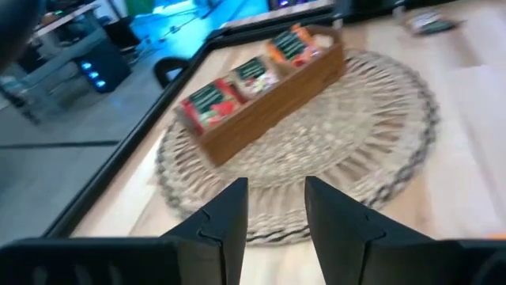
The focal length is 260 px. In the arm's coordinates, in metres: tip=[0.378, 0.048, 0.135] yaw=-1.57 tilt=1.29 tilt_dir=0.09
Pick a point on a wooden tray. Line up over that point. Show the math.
Wooden tray: pixel (224, 139)
Spot straight below the gripper: below the picture
Offset right in the picture ≈ -0.074 m
Offset up in the picture ≈ 0.176 m
Picture right, in the arm's axes = (cos(yaw), sin(yaw)) = (cos(-1.57), sin(-1.57)) = (0.001, -1.000)
Picture up, in the arm's axes = (-sin(yaw), cos(yaw)) = (1.000, 0.001)
Move = offset right · picture right + offset up · picture up = -0.074 · (0.001, -1.000) + 0.176 · (1.000, 0.001) = (0.176, 0.074) m
Target = tip + move = (0.378, 0.048) + (0.176, 0.074) = (0.554, 0.122) m
Length of the move = √(0.176² + 0.074²) = 0.191 m
Lined up already (within 0.02 m)? 0.191 ≥ 0.02, so no
